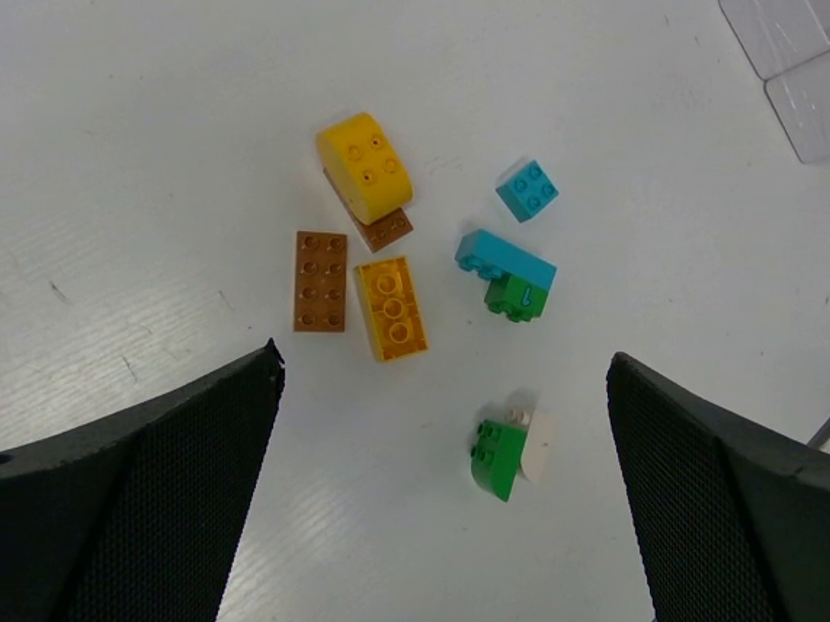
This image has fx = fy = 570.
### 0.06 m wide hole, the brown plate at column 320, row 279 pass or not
Yes.

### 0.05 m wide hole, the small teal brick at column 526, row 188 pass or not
Yes.

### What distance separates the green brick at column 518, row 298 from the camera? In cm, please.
Roughly 38.6 cm.

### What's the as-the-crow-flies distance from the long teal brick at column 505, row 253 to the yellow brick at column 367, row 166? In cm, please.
The distance is about 11.0 cm.

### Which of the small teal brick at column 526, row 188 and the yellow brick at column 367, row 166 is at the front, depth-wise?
The yellow brick is closer to the camera.

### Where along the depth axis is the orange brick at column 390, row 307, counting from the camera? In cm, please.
Somewhere near 37.0 cm.

